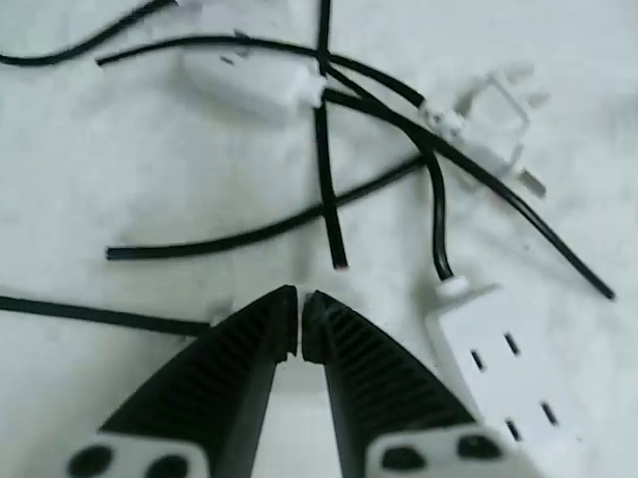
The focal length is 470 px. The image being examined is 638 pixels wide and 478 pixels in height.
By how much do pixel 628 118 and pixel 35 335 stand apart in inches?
9.95

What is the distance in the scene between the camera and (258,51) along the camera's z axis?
0.201 metres

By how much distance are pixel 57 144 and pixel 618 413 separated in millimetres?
249

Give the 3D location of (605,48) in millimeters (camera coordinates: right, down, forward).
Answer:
(121, -81, 200)

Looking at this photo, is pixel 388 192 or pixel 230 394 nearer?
pixel 230 394

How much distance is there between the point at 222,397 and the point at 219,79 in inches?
5.93

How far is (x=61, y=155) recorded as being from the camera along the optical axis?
212 millimetres

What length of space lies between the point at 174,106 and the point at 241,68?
3.7cm

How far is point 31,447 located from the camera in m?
0.178

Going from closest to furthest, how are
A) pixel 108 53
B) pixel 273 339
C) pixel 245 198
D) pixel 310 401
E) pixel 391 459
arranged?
1. pixel 391 459
2. pixel 273 339
3. pixel 310 401
4. pixel 245 198
5. pixel 108 53

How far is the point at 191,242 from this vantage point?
0.194 meters

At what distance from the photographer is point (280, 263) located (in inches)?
7.42

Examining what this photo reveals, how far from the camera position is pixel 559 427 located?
6.33 inches

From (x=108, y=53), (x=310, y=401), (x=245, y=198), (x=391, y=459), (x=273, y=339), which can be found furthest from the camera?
(x=108, y=53)

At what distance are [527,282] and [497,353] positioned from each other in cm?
3.1

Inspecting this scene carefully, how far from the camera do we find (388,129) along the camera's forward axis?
0.201m

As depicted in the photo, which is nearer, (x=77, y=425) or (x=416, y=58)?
(x=77, y=425)

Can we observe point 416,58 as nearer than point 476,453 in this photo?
No

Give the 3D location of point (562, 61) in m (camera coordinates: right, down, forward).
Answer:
(0.103, -0.075, 0.201)

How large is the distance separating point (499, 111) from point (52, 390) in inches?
8.23

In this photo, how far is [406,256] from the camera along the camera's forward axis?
7.27 inches

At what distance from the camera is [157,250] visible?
0.625 ft

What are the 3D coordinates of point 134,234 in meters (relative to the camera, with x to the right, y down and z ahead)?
(-0.077, -0.002, 0.197)
